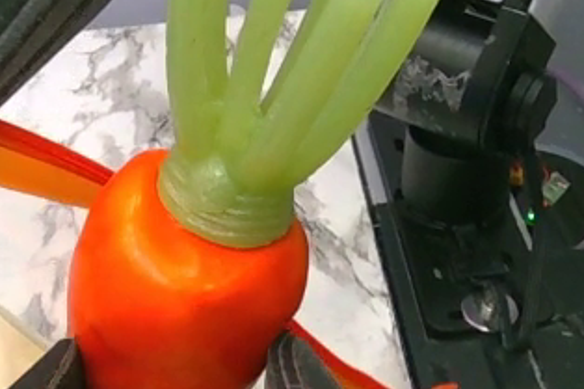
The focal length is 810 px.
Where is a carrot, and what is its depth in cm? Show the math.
Location: (188, 257)
Endpoints: (97, 196), (308, 263)
Span in the image = sqrt((308 - 97)^2 + (263 - 196)^2) = 221 px
Actual span: about 3.6 cm
Distance = focal length * actual span / span in the image = 810 * 3.6 / 221 = 13.2 cm
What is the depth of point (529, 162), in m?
0.444
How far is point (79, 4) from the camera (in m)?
0.150
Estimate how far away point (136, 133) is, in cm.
58.7
